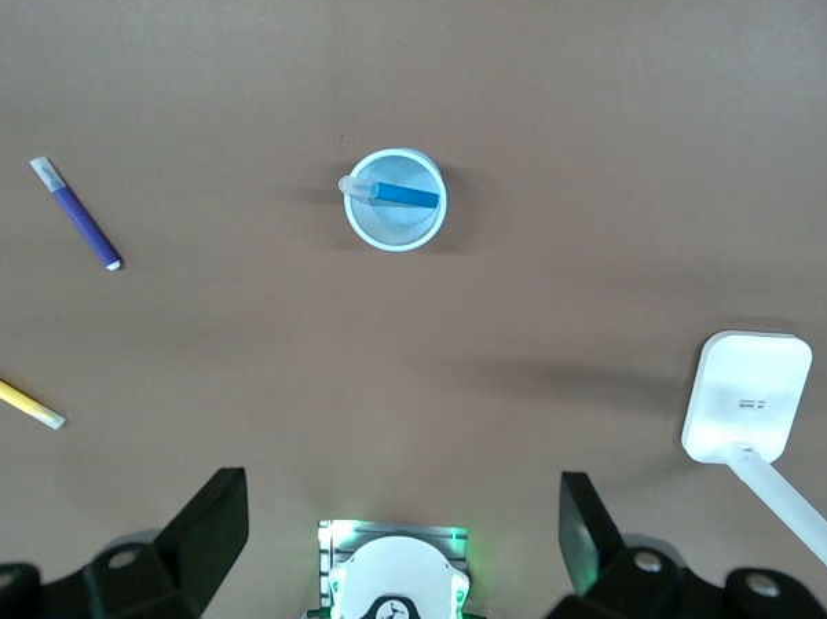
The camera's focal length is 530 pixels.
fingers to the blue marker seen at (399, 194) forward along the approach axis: 0.36 m
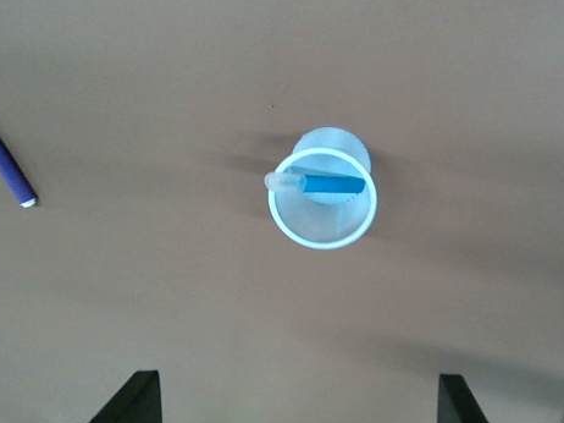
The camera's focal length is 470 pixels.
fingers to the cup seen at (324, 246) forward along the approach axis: 0.25 m
